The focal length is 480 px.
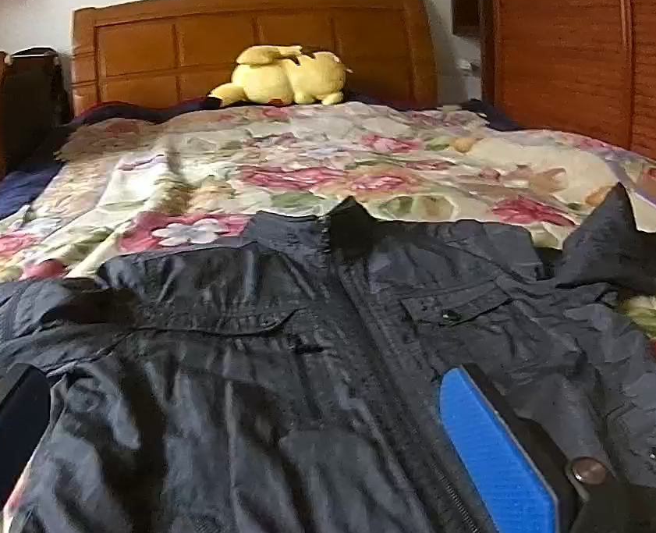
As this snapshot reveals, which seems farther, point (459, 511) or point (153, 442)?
point (153, 442)

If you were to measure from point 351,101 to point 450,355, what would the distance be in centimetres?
141.4

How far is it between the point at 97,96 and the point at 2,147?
0.692 m

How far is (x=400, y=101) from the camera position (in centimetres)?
178.8

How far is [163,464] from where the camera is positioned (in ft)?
0.887

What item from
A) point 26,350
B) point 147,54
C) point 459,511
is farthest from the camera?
point 147,54

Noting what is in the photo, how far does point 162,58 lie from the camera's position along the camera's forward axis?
159.5cm

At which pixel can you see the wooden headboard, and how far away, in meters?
(247, 40), 1.657 meters

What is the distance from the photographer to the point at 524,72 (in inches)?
57.36

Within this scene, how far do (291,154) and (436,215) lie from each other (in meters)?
0.534

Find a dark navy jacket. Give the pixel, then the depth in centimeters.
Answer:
[256,378], 36.7 centimeters

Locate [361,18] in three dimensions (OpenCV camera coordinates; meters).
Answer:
(0.166, -0.976, 1.741)

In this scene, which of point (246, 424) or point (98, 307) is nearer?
point (246, 424)

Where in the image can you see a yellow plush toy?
(284, 76)

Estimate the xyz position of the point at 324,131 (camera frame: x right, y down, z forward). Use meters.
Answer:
(-0.003, -0.391, 1.368)

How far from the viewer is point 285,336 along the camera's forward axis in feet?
1.387

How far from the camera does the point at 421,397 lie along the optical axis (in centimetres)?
34.8

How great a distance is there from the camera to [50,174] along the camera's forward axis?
3.387 feet

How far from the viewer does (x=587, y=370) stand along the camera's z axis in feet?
1.157

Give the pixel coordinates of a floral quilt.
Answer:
(332, 157)

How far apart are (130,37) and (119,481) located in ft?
5.717
